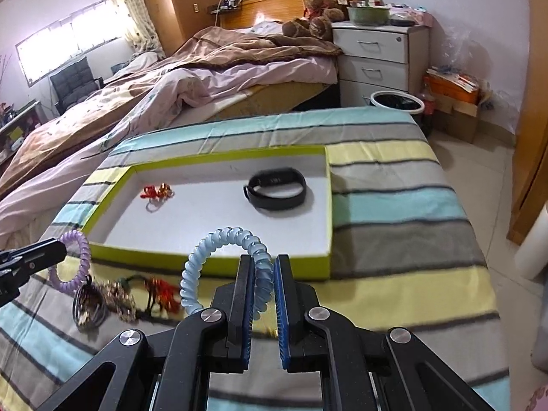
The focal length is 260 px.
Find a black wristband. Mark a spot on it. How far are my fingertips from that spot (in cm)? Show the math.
Where the fingertips would meet: at (263, 269), depth ≈ 12.9 cm
Black wristband: at (274, 177), depth ≈ 29.3 cm
Forward = object depth - fingertip depth = 29.3 - 12.9 = 16.4 cm
Right of the fingertips ≈ 1.3 cm
Down from the fingertips ≈ -5.8 cm
Distance = √(forward² + right² + down²) = √(16.4² + 1.3² + (-5.8)²) = 17.4 cm
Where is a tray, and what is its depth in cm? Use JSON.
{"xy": [129, 231], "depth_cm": 29.3}
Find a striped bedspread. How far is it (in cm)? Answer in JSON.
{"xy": [409, 264], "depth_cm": 19.0}
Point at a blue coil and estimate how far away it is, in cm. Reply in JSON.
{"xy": [228, 235], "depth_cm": 13.8}
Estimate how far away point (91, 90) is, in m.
2.065
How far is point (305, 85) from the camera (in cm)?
113.6
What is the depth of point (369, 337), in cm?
6.7
